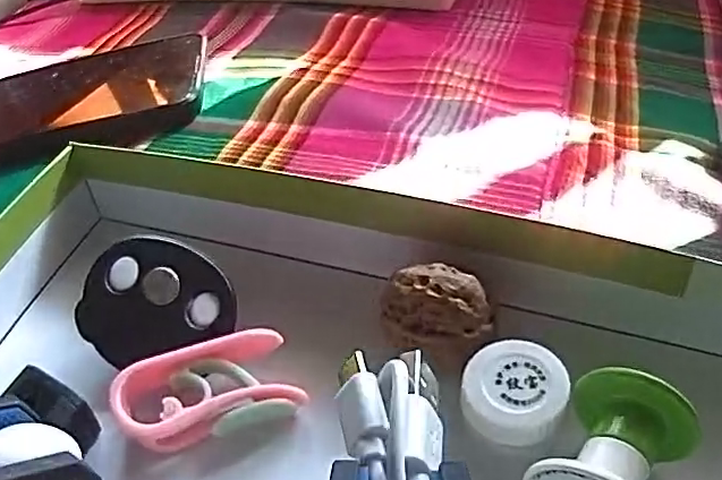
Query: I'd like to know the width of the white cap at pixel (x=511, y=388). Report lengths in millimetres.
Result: Around 27mm, I'd say.
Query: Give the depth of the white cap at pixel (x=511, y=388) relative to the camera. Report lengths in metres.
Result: 0.167m from the camera.
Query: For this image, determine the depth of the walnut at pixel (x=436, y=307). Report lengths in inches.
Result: I'd estimate 6.9in.
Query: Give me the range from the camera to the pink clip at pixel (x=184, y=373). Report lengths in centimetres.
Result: About 17.7cm.
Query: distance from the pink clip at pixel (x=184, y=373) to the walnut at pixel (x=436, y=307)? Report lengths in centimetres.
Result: I get 6.8cm.
